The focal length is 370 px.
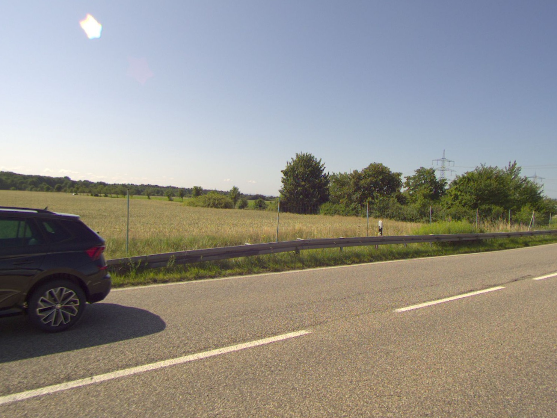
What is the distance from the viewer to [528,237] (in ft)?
75.5

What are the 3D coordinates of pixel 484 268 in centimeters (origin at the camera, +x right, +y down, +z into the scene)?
(607, 169, 1118)

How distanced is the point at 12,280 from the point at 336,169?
2787 inches

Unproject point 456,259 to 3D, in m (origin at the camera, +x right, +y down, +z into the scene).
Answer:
(6.13, 1.68, 13.02)

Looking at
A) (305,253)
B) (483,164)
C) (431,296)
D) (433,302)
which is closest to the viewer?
(433,302)

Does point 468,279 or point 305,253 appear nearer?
point 468,279

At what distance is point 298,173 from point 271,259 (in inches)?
2011

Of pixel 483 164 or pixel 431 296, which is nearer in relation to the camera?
pixel 431 296

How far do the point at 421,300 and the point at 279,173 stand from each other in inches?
2185

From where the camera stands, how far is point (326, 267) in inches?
422

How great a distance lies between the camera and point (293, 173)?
58.3 metres

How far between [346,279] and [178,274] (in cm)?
460

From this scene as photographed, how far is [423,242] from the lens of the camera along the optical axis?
16.6m

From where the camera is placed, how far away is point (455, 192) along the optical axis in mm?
44633

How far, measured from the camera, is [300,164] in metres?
58.1

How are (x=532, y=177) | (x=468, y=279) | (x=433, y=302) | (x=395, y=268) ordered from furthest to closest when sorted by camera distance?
1. (x=532, y=177)
2. (x=395, y=268)
3. (x=468, y=279)
4. (x=433, y=302)

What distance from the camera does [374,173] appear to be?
51.1 metres

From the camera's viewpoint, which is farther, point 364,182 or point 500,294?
point 364,182

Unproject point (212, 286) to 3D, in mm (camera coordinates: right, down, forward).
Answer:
(-1356, 1542, 7552)

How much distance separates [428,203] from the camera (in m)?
44.3

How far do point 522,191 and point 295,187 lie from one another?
32181 millimetres

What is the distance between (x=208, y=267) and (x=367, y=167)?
151 feet

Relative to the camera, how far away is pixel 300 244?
11316 mm
